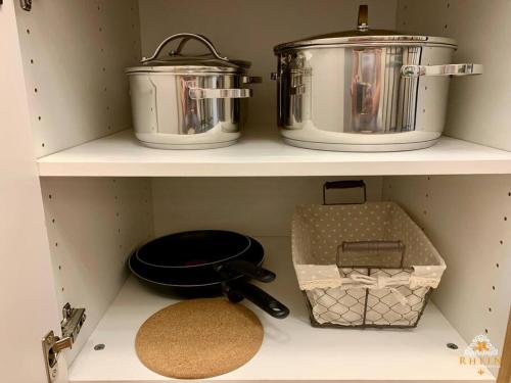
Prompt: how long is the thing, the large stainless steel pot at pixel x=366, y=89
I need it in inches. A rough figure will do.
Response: 11 inches.

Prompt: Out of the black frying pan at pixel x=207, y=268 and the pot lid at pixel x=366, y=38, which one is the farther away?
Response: The black frying pan.

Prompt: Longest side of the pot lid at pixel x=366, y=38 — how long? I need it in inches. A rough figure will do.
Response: 10 inches.

